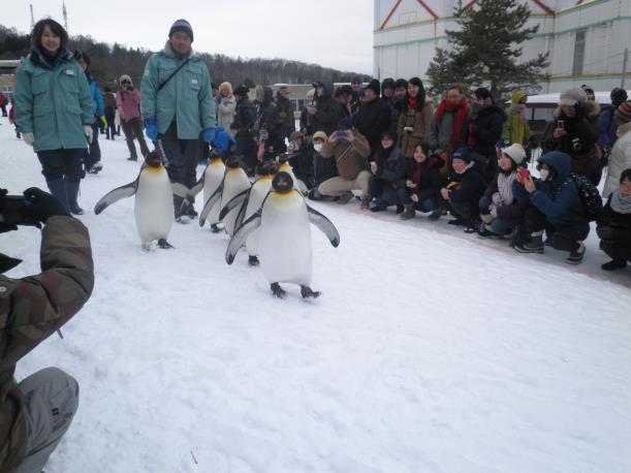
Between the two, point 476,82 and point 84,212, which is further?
point 476,82

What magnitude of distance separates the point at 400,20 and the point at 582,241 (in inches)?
1081

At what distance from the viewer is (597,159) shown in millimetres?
4230

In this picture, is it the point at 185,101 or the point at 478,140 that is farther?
the point at 478,140

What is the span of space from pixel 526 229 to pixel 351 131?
7.81 feet

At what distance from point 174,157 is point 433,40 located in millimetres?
24967

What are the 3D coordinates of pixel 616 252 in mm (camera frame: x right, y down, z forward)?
(2230, 119, 3523)

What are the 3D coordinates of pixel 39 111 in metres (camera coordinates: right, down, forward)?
(-2.14, -0.98, 3.69)

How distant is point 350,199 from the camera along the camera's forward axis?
6.23m

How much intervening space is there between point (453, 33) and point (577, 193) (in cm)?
1443

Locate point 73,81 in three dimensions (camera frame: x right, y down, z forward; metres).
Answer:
(-1.93, -1.24, 3.80)

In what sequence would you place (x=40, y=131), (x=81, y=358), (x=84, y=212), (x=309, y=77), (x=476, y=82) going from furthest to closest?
(x=309, y=77) > (x=476, y=82) > (x=84, y=212) > (x=40, y=131) > (x=81, y=358)

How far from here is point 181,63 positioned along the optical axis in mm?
4086

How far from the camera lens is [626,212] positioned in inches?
132

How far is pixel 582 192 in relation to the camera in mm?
3771

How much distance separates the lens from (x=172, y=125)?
4.20 metres

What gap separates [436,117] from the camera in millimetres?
5277

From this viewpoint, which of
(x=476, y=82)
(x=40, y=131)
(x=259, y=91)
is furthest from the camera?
(x=476, y=82)

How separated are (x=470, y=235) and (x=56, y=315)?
4.07 metres

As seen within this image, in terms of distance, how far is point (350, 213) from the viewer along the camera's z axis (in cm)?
547

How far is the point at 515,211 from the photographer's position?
13.4 ft

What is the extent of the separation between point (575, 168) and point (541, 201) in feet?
2.73

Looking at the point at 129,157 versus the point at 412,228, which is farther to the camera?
the point at 129,157
